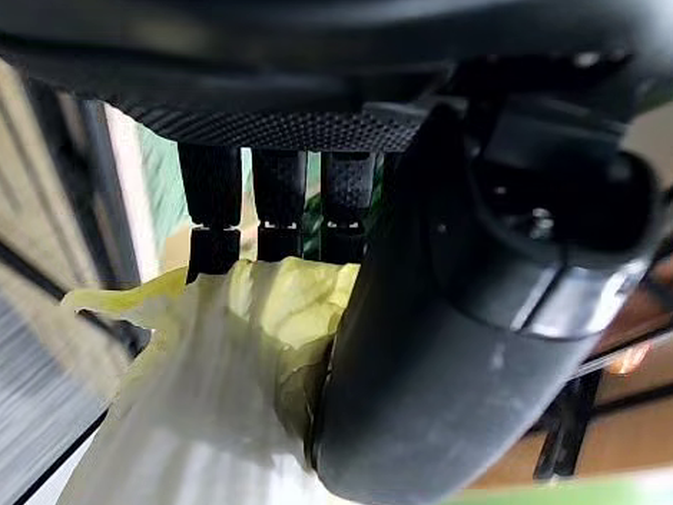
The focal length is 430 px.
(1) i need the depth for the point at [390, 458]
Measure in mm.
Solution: 74
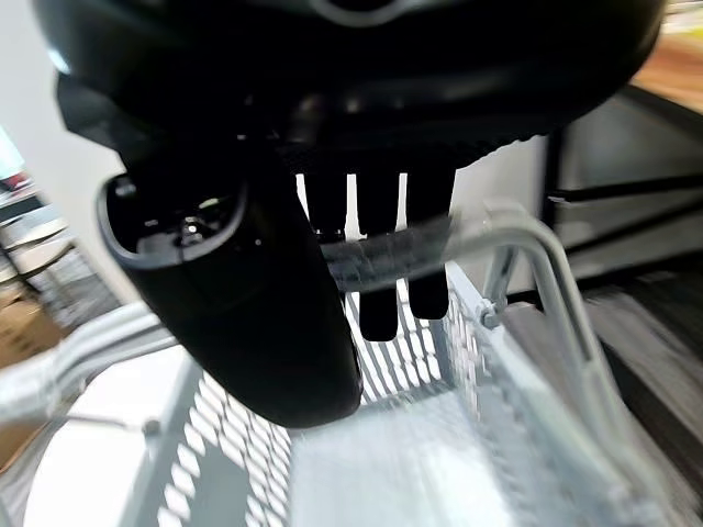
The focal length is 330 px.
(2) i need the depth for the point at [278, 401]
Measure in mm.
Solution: 80
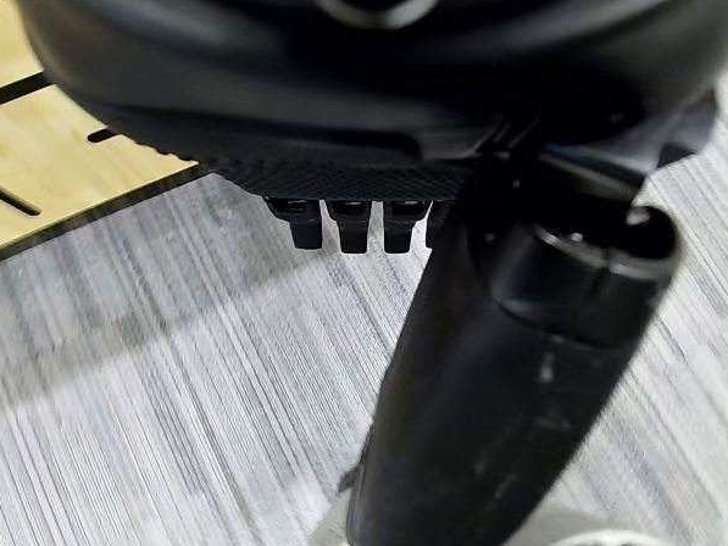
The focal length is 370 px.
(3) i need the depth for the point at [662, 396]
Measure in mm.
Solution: 605
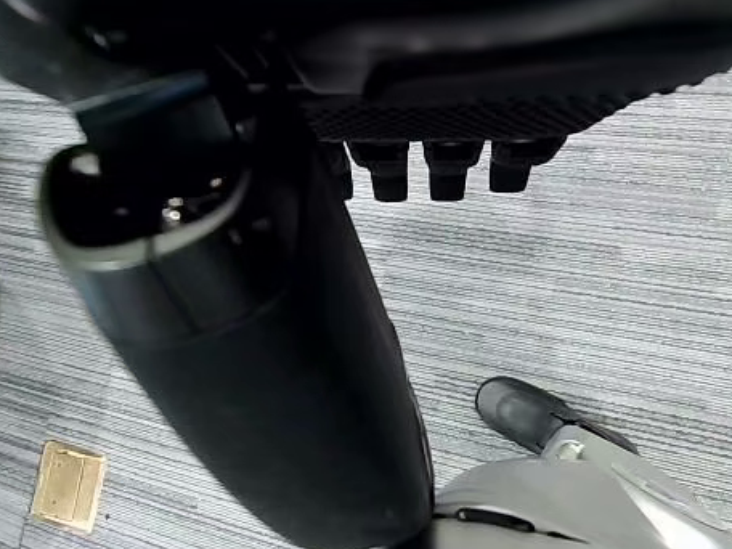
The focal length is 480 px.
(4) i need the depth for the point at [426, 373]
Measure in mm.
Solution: 632
